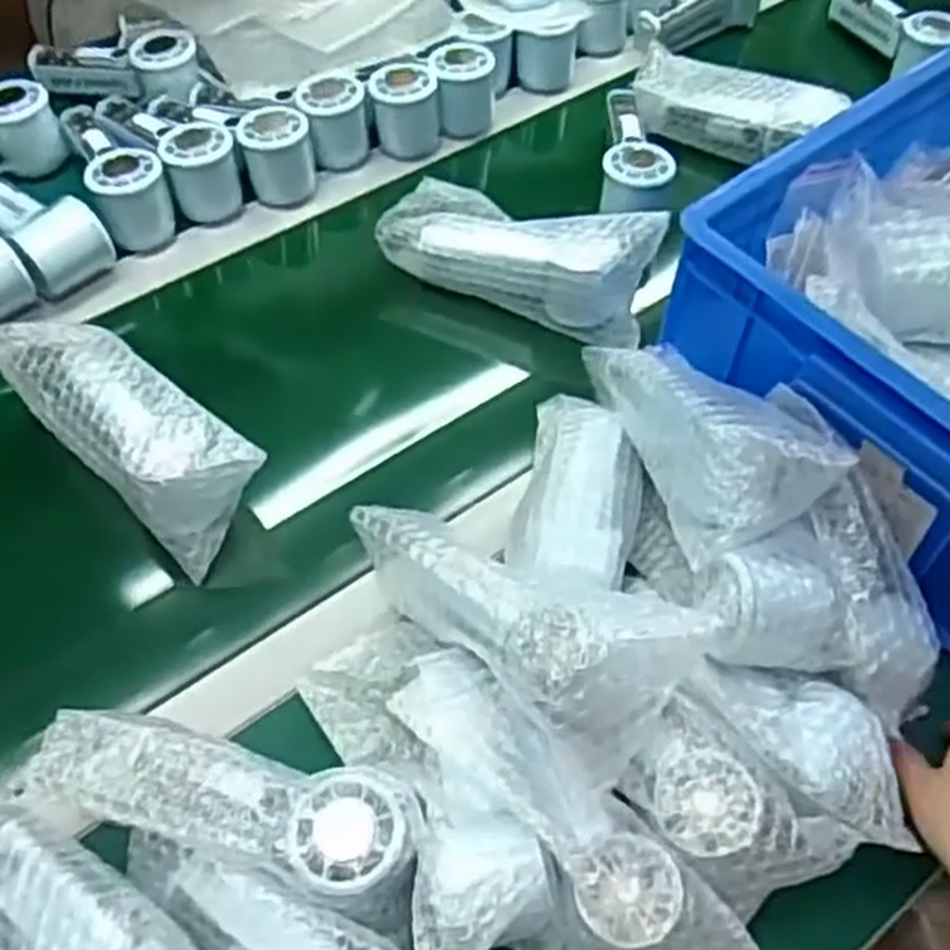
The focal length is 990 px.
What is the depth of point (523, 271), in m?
0.72
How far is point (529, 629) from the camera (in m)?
0.50
